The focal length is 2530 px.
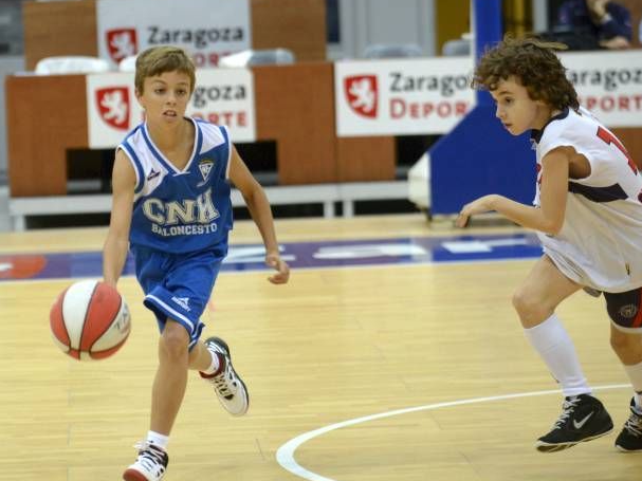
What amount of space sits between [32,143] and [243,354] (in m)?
11.3

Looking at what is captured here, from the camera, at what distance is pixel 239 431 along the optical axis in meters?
9.44

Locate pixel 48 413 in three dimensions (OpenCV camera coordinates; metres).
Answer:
(-1.10, 0.70, 10.21)

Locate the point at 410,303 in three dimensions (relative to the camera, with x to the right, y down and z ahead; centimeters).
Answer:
(53, 37, 1479)

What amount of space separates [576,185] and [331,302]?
6.86 meters

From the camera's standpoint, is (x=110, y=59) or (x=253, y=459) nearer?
(x=253, y=459)

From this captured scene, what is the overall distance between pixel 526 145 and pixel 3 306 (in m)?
6.00

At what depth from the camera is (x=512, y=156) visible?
2061 centimetres

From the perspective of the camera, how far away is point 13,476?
27.5ft

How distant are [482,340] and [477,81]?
4346 mm

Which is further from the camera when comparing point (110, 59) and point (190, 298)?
point (110, 59)

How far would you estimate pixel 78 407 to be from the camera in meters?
10.4

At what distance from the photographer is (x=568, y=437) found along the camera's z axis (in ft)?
26.8

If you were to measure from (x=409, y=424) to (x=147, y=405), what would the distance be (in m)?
1.38

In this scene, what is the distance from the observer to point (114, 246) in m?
8.11

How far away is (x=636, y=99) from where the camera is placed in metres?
23.2

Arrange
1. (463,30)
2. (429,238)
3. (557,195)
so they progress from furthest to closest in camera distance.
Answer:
(463,30) → (429,238) → (557,195)

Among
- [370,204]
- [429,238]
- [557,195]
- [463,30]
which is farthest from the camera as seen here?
[463,30]

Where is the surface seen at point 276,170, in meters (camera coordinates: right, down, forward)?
(-0.44, -0.70, 25.23)

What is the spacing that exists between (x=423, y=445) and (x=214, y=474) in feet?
2.91

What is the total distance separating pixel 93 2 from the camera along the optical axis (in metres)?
26.6

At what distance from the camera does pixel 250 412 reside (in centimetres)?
999

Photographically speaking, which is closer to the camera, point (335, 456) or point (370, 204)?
point (335, 456)
